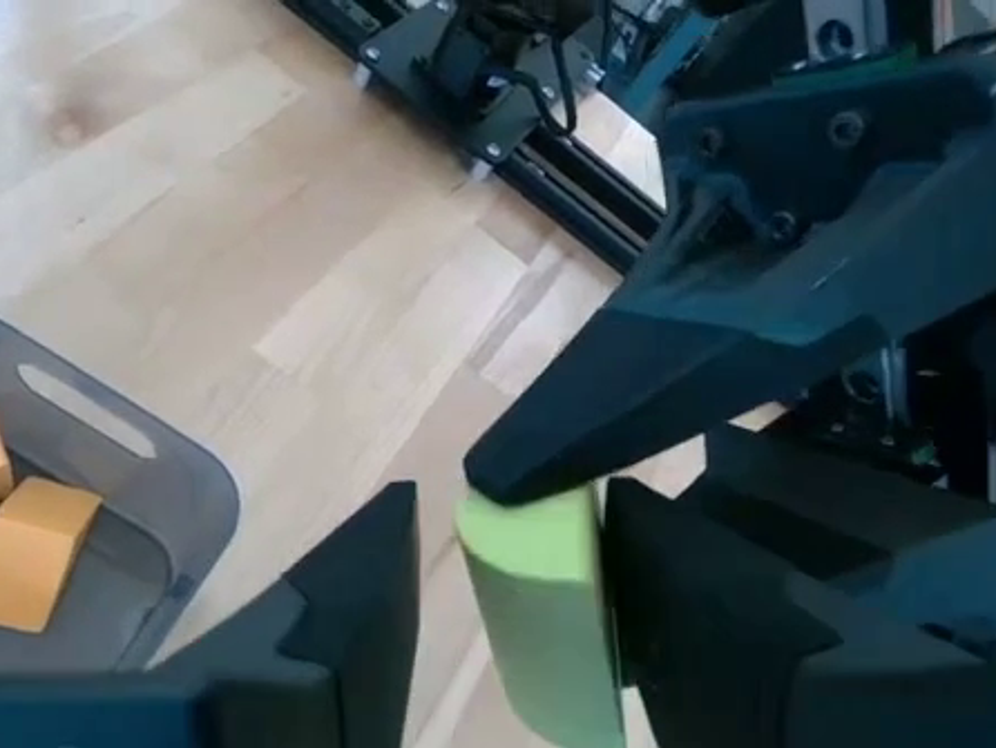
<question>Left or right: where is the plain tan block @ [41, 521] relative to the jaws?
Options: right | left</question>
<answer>left</answer>
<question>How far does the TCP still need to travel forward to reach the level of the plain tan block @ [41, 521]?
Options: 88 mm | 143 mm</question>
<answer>143 mm</answer>
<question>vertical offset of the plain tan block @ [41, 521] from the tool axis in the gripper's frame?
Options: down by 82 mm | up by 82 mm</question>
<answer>down by 82 mm</answer>
